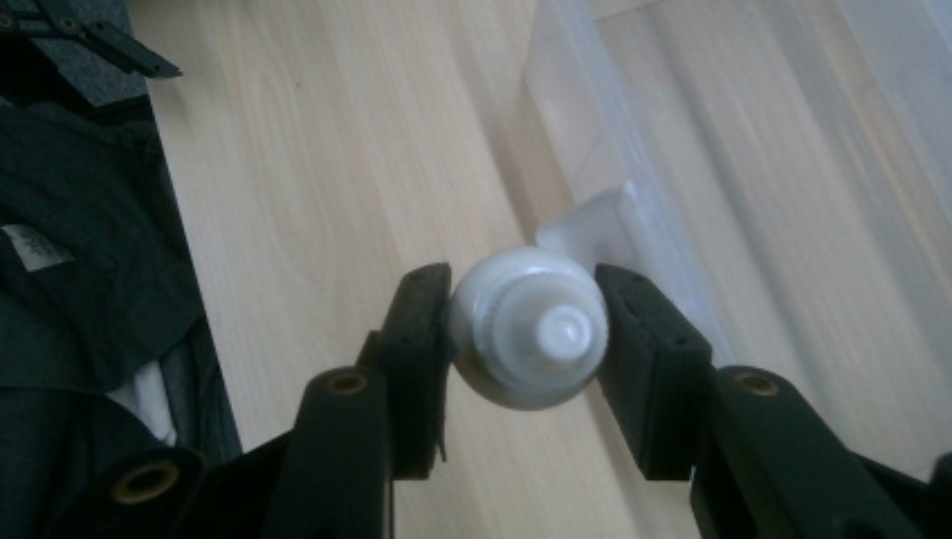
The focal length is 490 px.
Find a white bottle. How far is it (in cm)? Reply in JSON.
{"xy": [526, 308], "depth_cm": 7.9}
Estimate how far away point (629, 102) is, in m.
0.292
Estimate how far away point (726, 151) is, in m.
0.289
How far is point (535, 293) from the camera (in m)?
0.080
